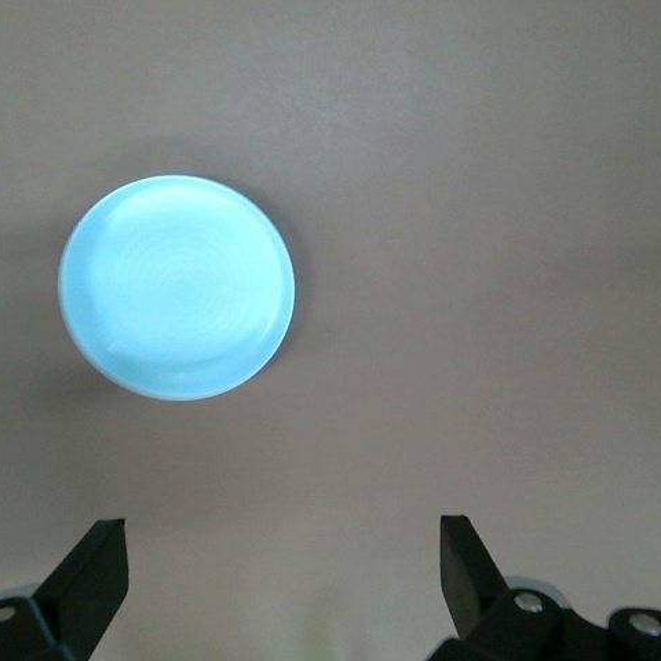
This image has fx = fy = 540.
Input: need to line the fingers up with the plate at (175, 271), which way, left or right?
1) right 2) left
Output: 2
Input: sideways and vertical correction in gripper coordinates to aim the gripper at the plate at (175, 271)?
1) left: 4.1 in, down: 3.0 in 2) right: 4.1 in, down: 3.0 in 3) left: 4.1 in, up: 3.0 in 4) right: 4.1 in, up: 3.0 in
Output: 3
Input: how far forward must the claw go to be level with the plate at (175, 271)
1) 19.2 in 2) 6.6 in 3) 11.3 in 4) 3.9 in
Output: 3
